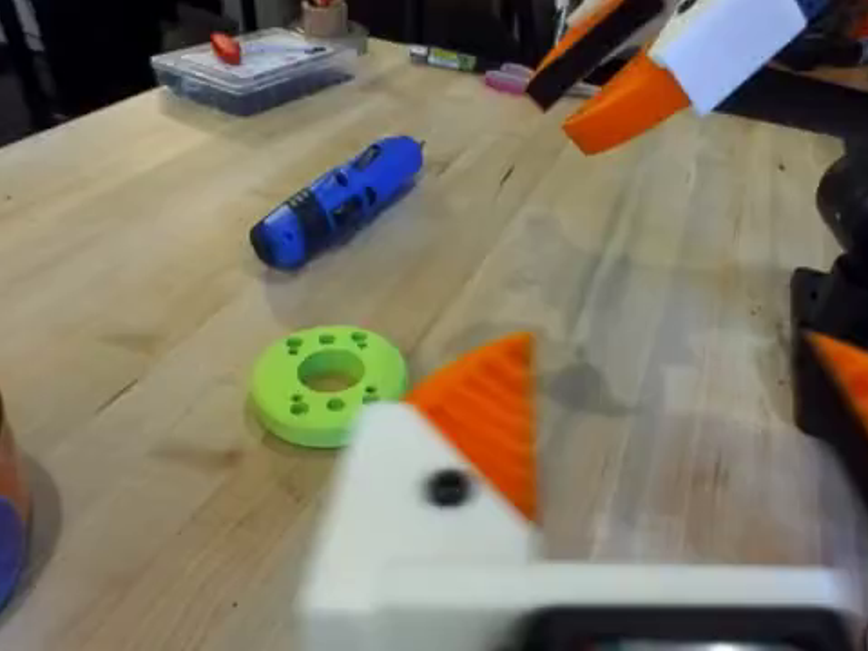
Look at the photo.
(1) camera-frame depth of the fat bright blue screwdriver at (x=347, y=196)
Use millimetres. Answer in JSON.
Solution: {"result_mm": 523}
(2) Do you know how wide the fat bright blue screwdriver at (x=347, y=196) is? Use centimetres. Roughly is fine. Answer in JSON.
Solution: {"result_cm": 5}
